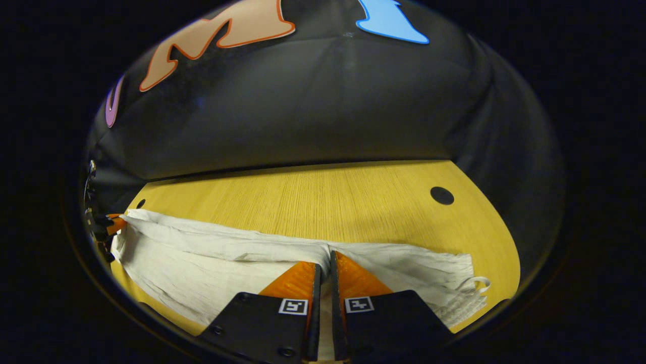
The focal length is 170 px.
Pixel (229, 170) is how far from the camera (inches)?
13.3 in
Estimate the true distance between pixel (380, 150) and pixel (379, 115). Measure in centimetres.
9.1 cm
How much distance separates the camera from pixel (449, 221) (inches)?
8.4 in
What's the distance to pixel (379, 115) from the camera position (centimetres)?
26.2 cm
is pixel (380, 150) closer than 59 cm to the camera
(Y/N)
Y
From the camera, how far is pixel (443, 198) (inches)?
10.2 in
